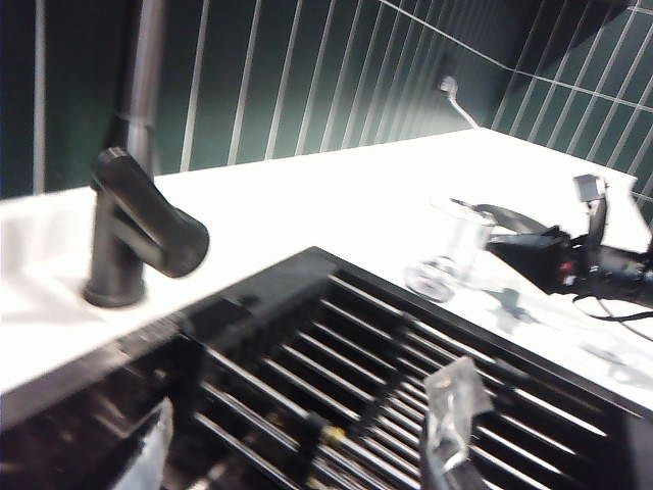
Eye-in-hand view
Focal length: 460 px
distance from the faucet at <122, 235> to point <386, 222>?
[1] 46 centimeters
[2] 95 centimeters
[1]
what depth is the faucet at <122, 235> at
[1] 8 centimeters
[2] 20 centimeters
[3] 12 centimeters
[4] 32 centimeters
[4]
Now determine: point <369, 46> or point <79, 468>, which is farther from the camera?
[1] point <79, 468>
[2] point <369, 46>
[2]
Which has the larger depth value, point <21, 113> or point <509, 94>?
[1] point <21, 113>
[2] point <509, 94>
[2]
Assess if point <386, 222> is at a larger distance from the camera than point <487, 438>.
[1] Yes
[2] No
[1]
How far from the camera would you say point <492, 74> is?
[1] 517 centimeters
[2] 162 centimeters
[3] 290 centimeters
[4] 922 centimeters
[2]
If you stretched a string from point <369, 46> straight to point <492, 74>, how long would it be?
[1] 105 centimeters
[2] 63 centimeters
[3] 23 centimeters
[4] 38 centimeters
[1]
How far do you reckon point <509, 94> is from point <21, 113>?
[1] 186 centimeters
[2] 384 centimeters
[1]
